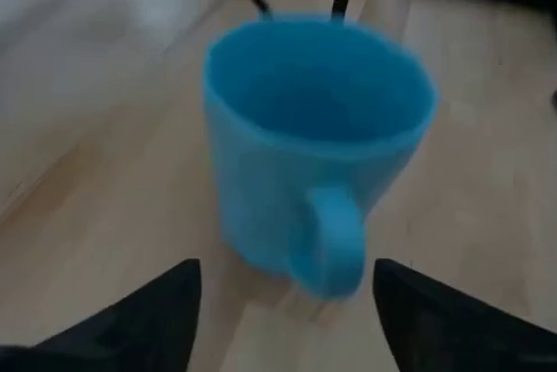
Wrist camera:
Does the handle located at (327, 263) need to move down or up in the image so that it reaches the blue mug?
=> up
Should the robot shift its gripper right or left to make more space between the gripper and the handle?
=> left
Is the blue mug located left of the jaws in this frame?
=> no
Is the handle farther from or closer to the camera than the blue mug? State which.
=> closer
